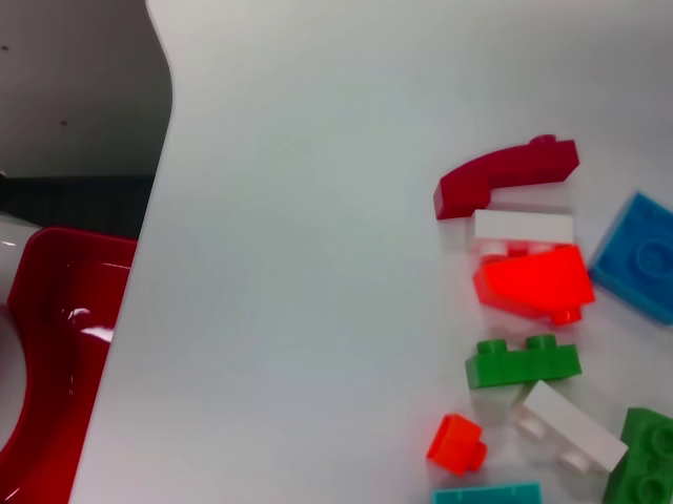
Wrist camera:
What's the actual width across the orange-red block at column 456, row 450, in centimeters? About 1.5 centimeters
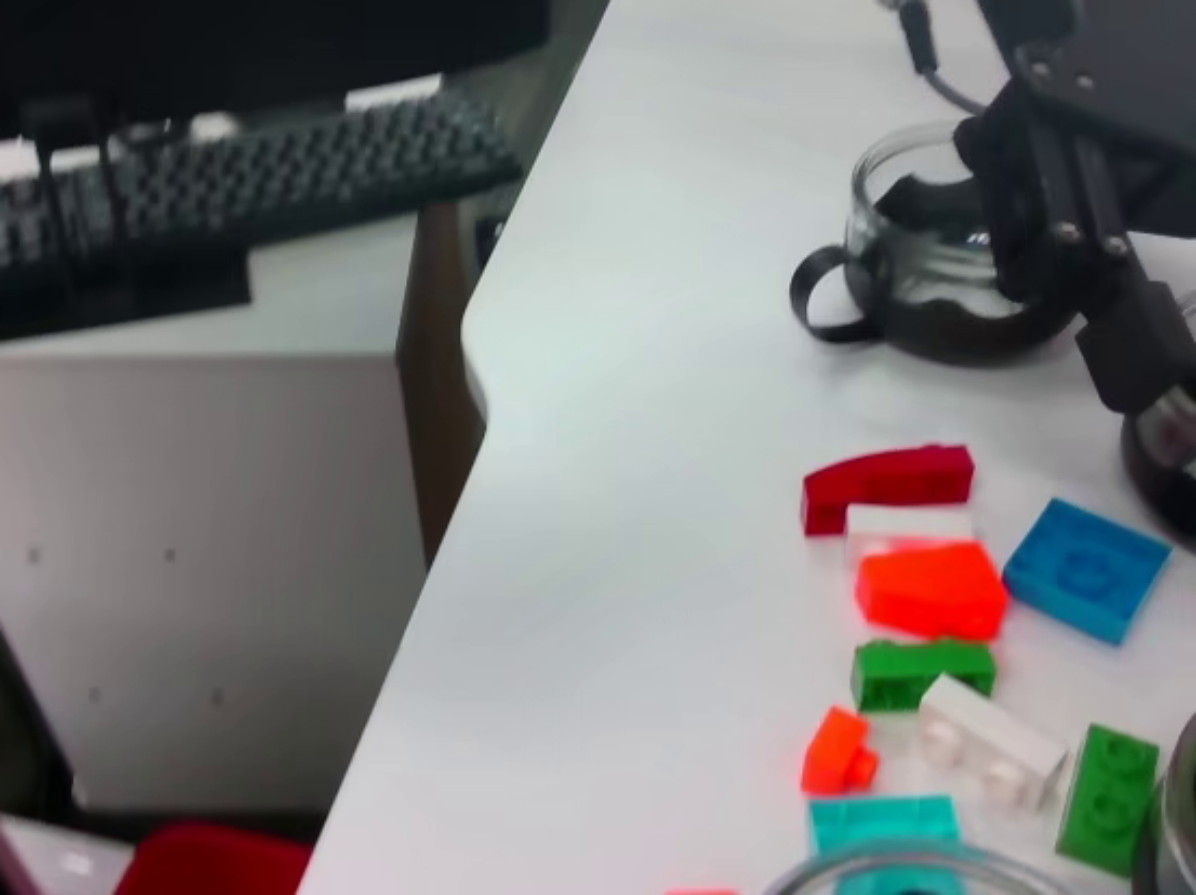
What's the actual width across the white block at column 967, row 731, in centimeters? About 1.5 centimeters
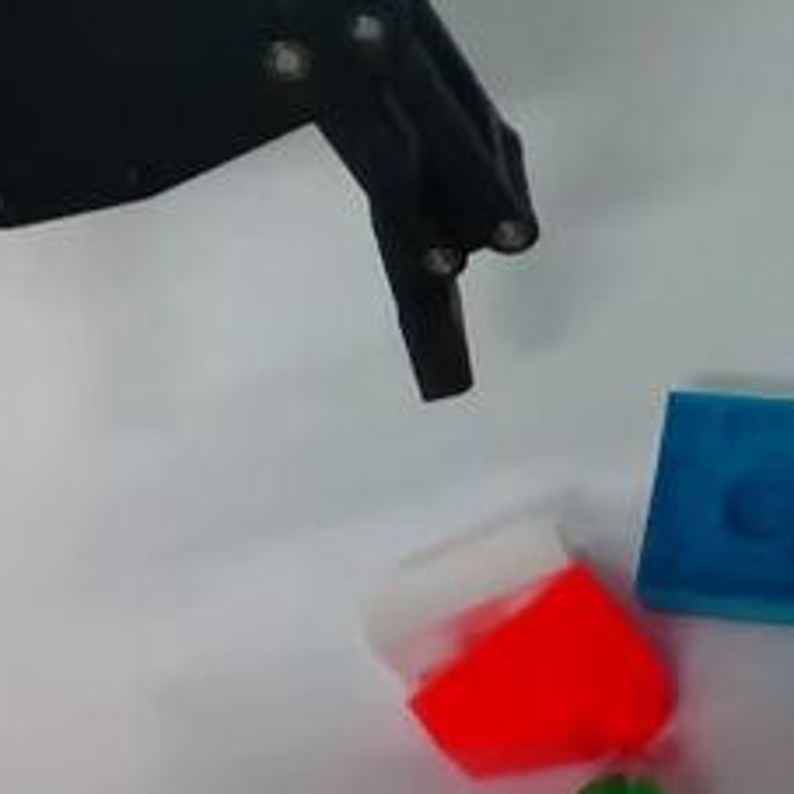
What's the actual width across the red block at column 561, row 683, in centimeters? About 3.1 centimeters
